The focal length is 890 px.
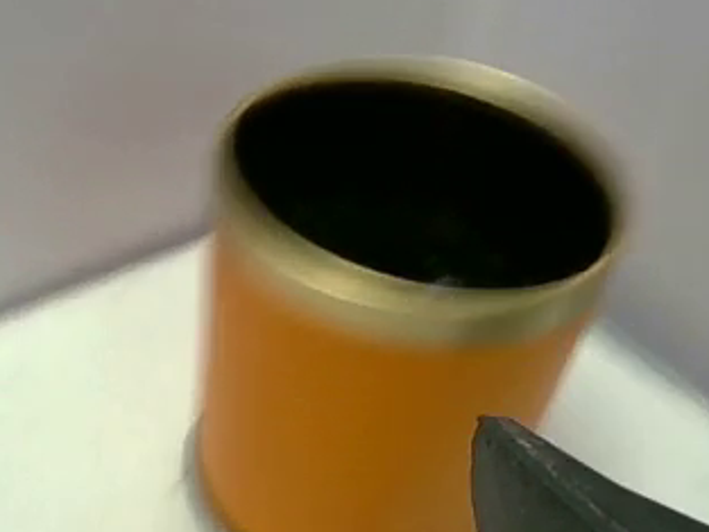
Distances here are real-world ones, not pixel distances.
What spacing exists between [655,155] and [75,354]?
0.506m

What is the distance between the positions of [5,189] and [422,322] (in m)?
0.393

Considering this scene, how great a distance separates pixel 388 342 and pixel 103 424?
30.3 centimetres

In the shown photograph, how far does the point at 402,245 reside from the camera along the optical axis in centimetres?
62.6

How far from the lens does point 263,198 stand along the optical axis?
53.7 centimetres

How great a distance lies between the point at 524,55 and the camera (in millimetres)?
852

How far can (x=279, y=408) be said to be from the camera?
483 mm

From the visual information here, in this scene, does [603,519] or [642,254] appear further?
[642,254]

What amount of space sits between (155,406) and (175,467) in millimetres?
59

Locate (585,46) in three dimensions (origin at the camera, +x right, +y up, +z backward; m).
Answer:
(0.194, 0.186, -0.800)

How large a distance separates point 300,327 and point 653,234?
0.471 meters

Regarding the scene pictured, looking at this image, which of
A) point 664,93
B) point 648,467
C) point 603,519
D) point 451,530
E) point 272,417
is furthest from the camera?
point 664,93

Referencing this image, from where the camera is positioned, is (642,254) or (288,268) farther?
(642,254)

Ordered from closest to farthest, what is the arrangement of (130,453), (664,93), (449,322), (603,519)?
(603,519) → (449,322) → (130,453) → (664,93)

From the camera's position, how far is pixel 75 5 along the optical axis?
0.612 m

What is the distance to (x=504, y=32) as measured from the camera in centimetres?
85.8

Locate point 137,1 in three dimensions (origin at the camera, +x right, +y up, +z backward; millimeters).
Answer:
(-158, 191, -645)

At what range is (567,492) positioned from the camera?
0.350 feet

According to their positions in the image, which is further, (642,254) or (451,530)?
(642,254)

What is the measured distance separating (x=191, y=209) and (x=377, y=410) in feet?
1.352

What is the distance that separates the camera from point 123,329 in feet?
2.326

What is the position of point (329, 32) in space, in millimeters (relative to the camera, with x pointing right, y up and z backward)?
(-24, 203, -800)

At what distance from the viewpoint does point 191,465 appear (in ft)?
2.038
